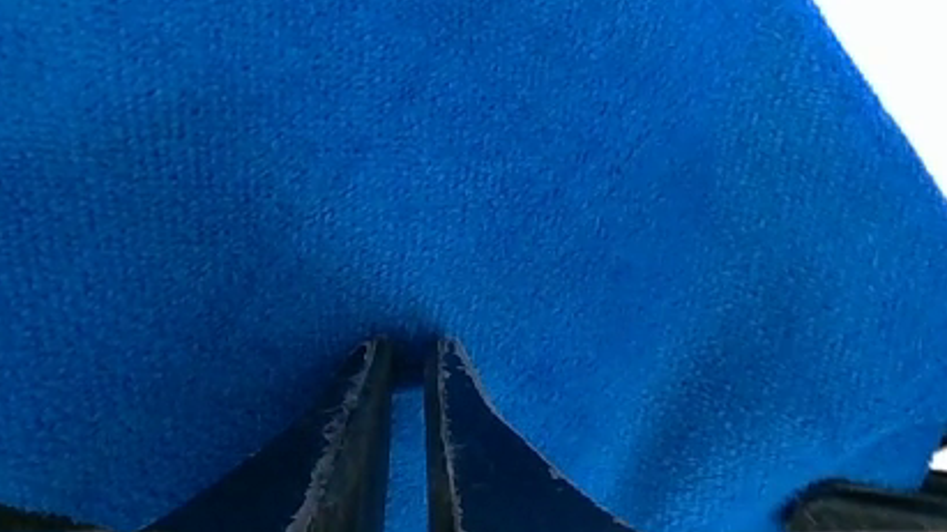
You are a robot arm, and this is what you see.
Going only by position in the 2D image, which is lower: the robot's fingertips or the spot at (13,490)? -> The spot at (13,490) is lower in the 2D image.
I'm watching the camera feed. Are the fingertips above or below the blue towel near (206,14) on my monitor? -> In the camera image, the fingertips are below the blue towel near (206,14).
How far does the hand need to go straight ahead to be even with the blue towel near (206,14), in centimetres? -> About 0.5 centimetres.
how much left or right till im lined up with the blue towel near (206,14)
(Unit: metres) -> Should be 0.021 metres to the left.
